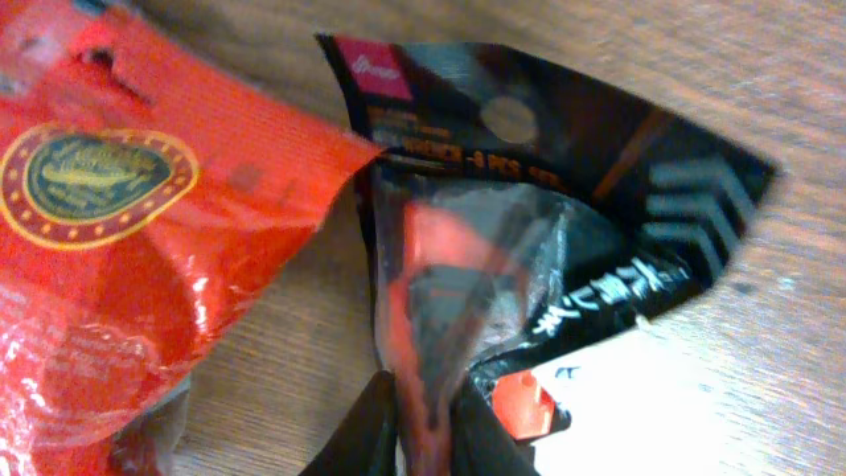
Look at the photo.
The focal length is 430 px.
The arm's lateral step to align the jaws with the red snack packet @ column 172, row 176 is 1.7 in to the left.
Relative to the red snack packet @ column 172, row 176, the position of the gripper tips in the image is lower.
